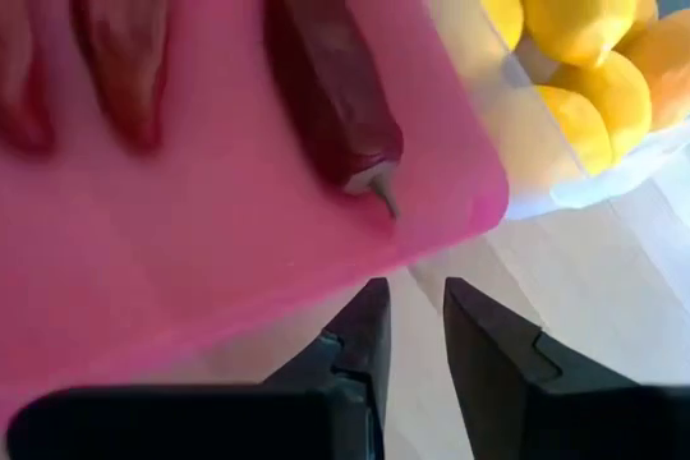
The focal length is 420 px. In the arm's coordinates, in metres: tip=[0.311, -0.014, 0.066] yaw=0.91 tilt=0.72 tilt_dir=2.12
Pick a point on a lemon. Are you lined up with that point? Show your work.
Lemon: at (578, 27)
Going straight down, the gripper lands at: (344, 323)
Offset right in the picture ≈ 0.093 m
Offset up in the picture ≈ 0.133 m
Picture right, in the arm's axes = (cos(yaw), sin(yaw)) = (cos(0.91), sin(0.91)) = (0.614, 0.790)
Picture up, in the arm's axes = (-sin(yaw), cos(yaw)) = (-0.790, 0.614)
Move = offset right * picture right + offset up * picture up = 0.093 * (0.614, 0.790) + 0.133 * (-0.790, 0.614) = (-0.048, 0.155) m
Target = tip + move = (0.311, -0.014) + (-0.048, 0.155) = (0.263, 0.141) m
Distance to move = sqrt((-0.048)^2 + 0.155^2) = 0.162 m
Lined up (within 0.02 m)? 0.162 >= 0.02, so no
